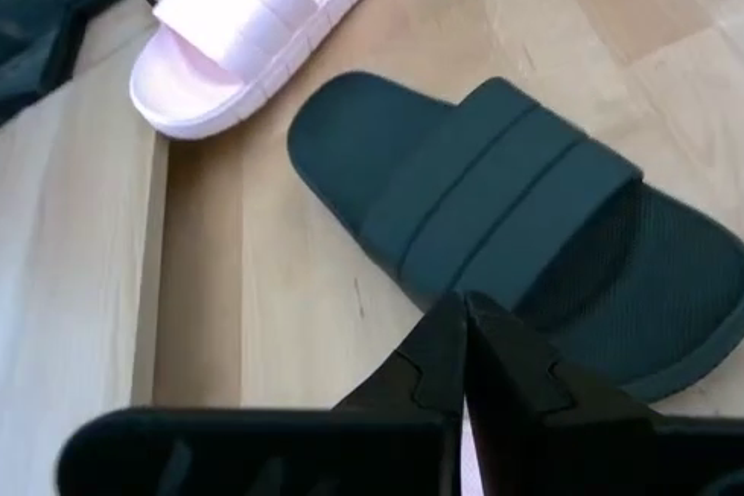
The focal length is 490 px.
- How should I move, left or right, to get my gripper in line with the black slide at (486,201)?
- right
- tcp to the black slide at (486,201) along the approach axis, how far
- roughly 7.2 centimetres
